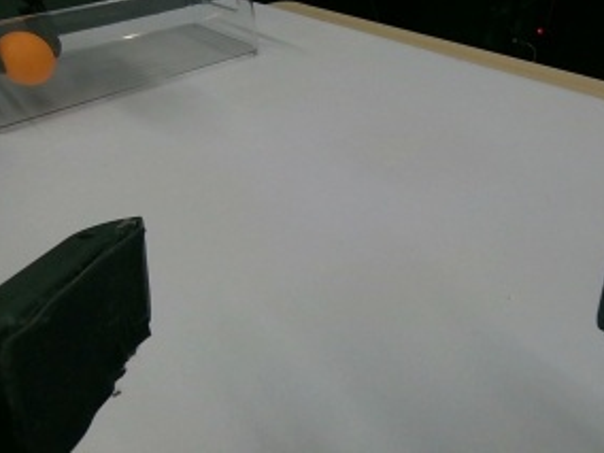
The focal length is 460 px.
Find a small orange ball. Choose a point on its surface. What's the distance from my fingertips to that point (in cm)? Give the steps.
Where the fingertips would meet: pixel (363, 224), depth ≈ 11.2 cm
Small orange ball: pixel (24, 52), depth ≈ 34.1 cm
Ahead = object depth - fingertip depth = 34.1 - 11.2 = 22.9 cm
Right of the fingertips ≈ -23.4 cm
Down from the fingertips ≈ -11.5 cm
Total distance = √(ahead² + right² + down²) = √(22.9² + (-23.4)² + (-11.5)²) = 34.7 cm
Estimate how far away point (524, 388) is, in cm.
17.3
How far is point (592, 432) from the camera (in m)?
0.159
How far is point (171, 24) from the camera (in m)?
0.405
